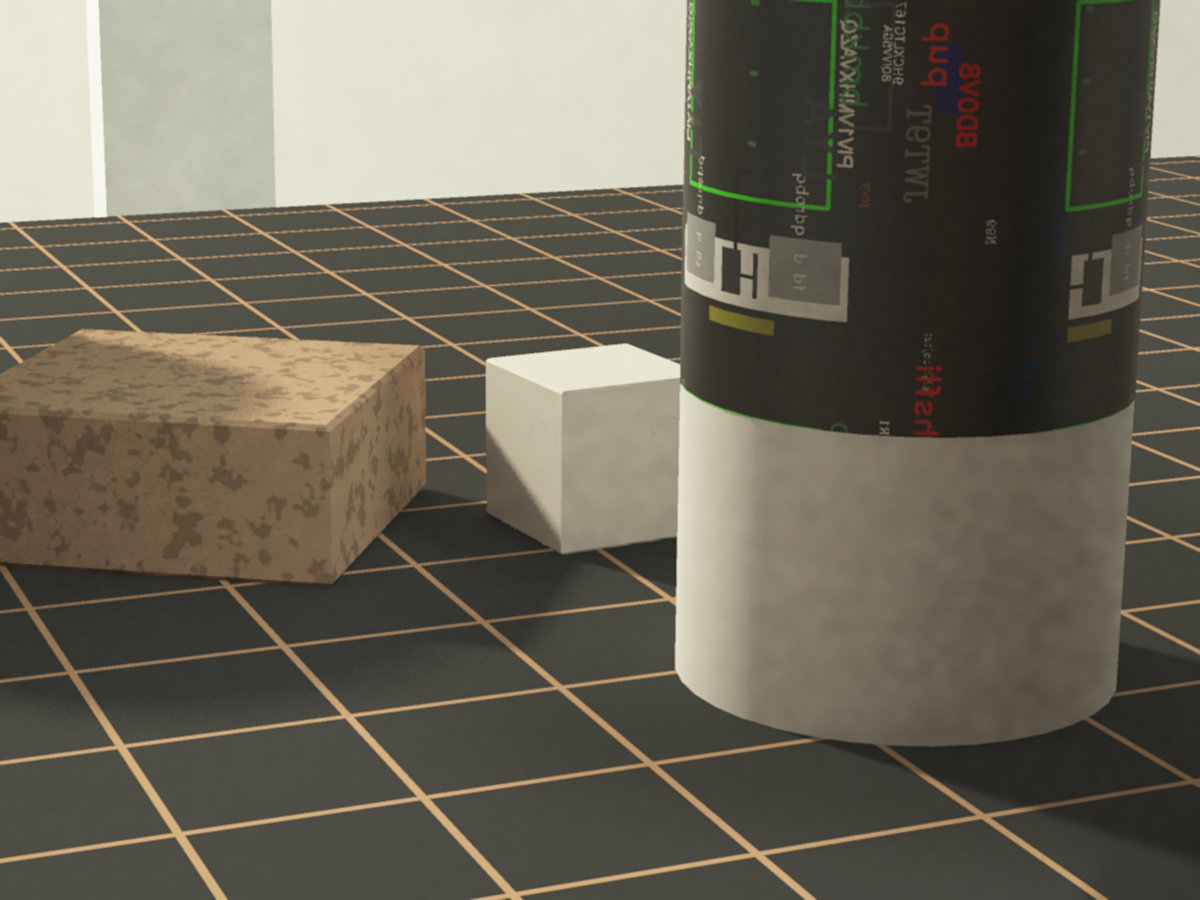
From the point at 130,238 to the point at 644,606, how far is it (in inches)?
13.02

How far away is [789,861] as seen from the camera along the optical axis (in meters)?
0.288

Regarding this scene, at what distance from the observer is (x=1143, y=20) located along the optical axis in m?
0.314

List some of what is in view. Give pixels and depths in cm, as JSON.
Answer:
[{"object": "box", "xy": [207, 454], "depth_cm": 38.2}]

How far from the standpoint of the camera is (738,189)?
12.49 inches

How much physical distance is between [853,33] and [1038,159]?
27 mm

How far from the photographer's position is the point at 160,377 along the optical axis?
406 millimetres

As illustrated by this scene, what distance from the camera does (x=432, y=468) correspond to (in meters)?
0.451

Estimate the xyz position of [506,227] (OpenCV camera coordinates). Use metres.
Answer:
(-0.025, -0.060, 0.693)

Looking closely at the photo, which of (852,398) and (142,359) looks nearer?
(852,398)

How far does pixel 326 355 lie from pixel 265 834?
0.142 meters

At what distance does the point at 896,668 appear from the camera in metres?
0.321

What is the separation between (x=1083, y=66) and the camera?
30.7cm

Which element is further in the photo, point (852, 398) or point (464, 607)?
point (464, 607)

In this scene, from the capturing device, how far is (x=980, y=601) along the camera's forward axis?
31.9 cm

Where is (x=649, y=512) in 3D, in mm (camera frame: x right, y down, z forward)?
(8, 10, 407)

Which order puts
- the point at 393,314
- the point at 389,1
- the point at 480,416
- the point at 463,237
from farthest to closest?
the point at 389,1
the point at 463,237
the point at 393,314
the point at 480,416

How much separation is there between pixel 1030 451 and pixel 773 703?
46 millimetres
